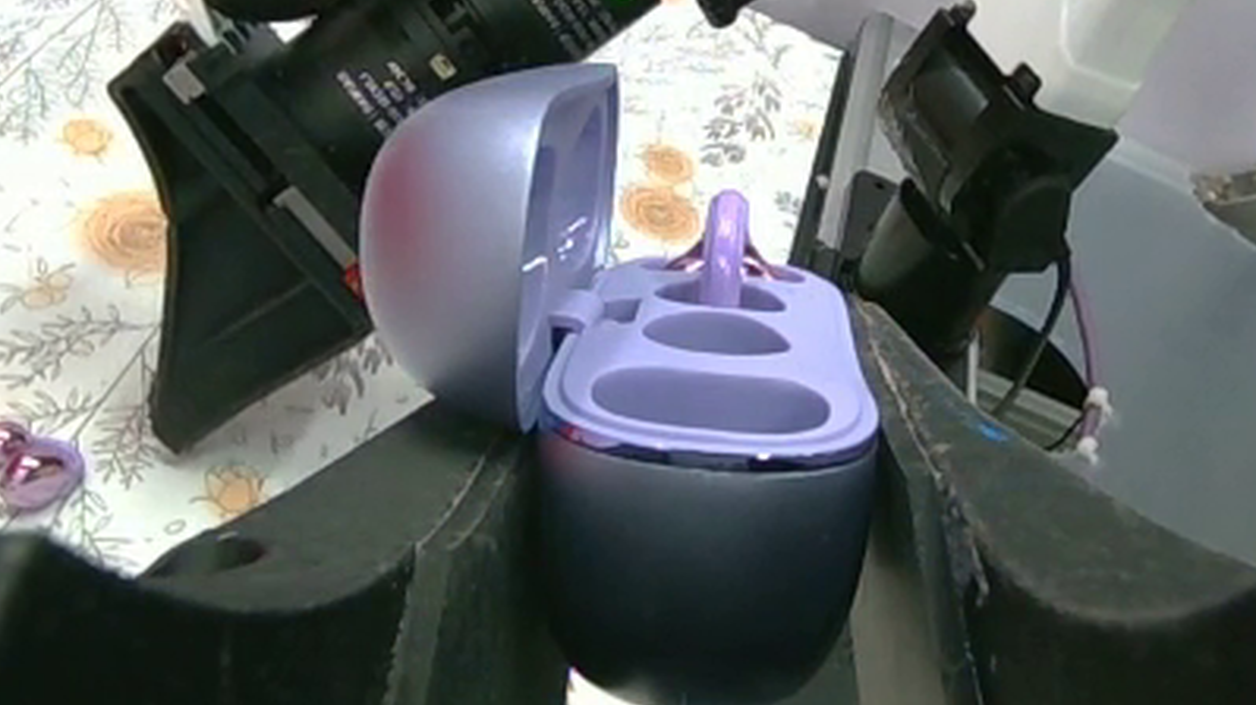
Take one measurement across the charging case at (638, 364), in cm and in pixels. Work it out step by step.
Real size ≈ 5.2 cm
Endpoints: (475, 87), (817, 667)
Size in pixels = √((817 − 475)² + (667 − 87)²) = 673 px
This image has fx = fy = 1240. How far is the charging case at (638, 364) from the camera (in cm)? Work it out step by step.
Depth = focal length × real size ÷ size in pixels = 1240 × 5.2 ÷ 673 = 9.6 cm
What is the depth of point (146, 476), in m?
0.376
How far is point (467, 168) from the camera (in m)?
0.092
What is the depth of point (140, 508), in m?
0.369
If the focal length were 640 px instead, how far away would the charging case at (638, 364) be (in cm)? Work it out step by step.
Depth = focal length × real size ÷ size in pixels = 640 × 5.2 ÷ 673 = 4.9 cm
